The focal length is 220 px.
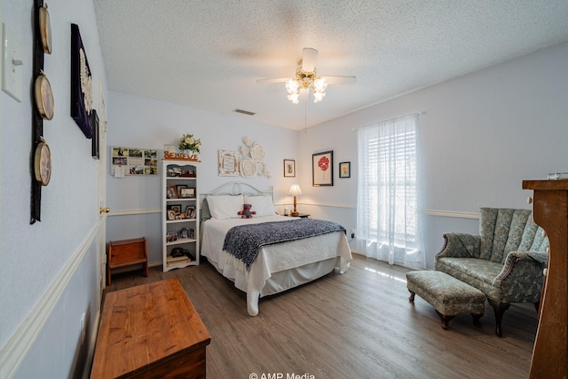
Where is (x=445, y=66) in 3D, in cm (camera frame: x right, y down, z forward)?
(190, -145, 262)

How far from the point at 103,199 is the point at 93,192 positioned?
3.29 feet

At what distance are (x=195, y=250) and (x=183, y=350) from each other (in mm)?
2911

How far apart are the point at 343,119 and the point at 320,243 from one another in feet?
8.55

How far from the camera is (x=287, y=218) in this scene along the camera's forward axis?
3.85 meters

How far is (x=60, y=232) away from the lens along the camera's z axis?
0.89 metres

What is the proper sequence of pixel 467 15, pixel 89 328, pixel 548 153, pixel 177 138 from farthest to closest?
pixel 177 138
pixel 548 153
pixel 467 15
pixel 89 328

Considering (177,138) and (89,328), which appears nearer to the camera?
(89,328)

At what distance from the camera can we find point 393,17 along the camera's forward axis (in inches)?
73.2

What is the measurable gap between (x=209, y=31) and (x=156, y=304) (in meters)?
2.25

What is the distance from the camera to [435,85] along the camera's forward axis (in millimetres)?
3088

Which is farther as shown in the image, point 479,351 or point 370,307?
point 370,307

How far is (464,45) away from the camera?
2.22 meters

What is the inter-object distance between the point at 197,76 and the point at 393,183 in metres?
3.19

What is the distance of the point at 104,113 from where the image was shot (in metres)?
2.57

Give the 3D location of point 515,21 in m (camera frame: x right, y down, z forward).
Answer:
(1.98, -1.44, 1.91)

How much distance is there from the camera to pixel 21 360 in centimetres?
50

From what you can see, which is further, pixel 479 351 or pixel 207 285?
pixel 207 285

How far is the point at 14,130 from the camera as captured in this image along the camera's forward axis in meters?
0.50

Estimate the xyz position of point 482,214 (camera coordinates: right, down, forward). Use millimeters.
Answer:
(2262, 287, 2541)

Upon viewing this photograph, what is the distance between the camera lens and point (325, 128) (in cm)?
470

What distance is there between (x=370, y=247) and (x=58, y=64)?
162 inches

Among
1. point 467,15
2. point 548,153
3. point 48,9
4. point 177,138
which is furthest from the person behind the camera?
point 177,138
